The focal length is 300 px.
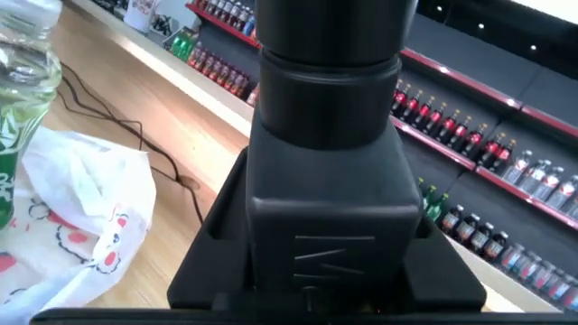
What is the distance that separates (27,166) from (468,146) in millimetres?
1843

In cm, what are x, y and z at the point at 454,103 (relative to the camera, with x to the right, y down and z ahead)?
(97.2, -34.7, 168.3)

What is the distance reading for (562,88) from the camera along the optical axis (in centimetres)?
152.5

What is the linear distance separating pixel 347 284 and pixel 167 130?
1.817ft

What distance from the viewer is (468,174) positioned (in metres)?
1.635

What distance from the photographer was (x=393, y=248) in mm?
66

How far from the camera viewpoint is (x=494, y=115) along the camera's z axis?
1.603 meters

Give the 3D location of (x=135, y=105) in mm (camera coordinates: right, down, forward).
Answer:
(-306, -119, 599)

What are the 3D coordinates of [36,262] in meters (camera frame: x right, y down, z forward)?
(-0.225, 0.089, 0.266)

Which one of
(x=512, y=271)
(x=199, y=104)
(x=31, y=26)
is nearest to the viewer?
(x=31, y=26)

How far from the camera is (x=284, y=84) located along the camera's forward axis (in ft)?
0.211

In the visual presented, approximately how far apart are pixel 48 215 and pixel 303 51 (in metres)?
0.377

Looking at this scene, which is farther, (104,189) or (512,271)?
(512,271)

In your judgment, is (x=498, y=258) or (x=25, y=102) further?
(x=498, y=258)

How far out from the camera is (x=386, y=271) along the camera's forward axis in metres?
0.071

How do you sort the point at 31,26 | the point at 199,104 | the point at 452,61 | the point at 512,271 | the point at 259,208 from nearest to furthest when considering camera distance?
the point at 259,208 → the point at 31,26 → the point at 199,104 → the point at 512,271 → the point at 452,61

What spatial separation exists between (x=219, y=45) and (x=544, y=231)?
2.299 m

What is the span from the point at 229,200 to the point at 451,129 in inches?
73.18

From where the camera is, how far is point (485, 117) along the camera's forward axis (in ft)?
5.312

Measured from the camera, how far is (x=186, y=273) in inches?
2.73

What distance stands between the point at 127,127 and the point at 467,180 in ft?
5.610

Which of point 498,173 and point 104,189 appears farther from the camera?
point 498,173

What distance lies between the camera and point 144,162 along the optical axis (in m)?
0.381
